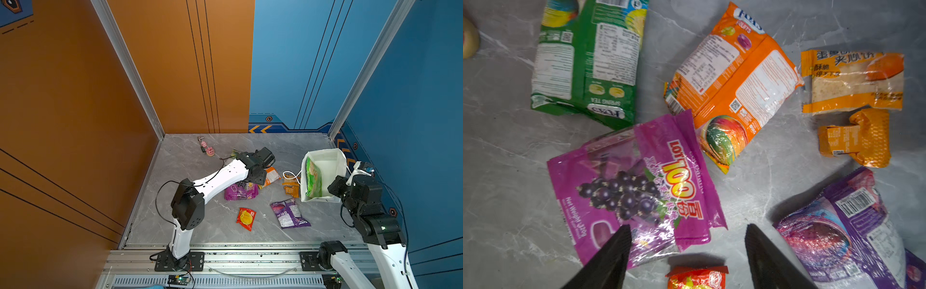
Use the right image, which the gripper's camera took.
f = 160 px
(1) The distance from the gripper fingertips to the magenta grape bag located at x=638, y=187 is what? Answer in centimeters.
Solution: 9.1
